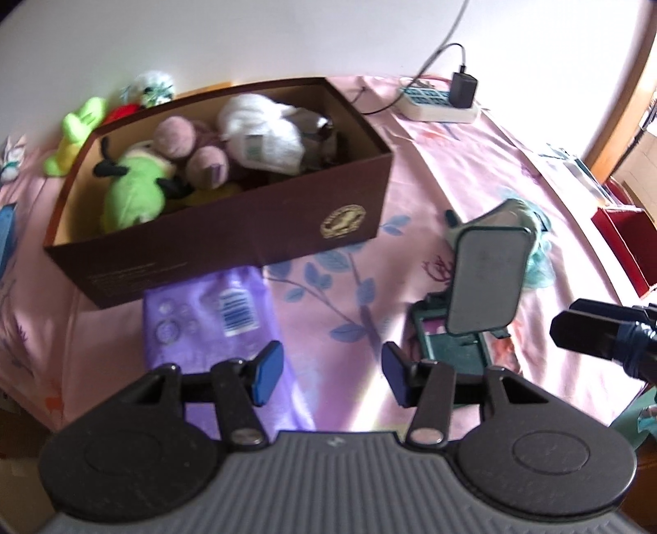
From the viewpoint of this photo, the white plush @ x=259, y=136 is 256 mm away.
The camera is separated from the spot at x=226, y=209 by 215 mm.
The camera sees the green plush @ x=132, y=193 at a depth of 208 mm.
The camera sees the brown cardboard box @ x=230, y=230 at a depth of 236 mm.
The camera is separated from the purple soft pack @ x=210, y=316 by 198 mm.
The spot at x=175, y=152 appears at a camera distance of 245 mm.
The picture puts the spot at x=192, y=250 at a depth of 235 mm.
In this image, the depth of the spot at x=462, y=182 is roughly 407 mm.
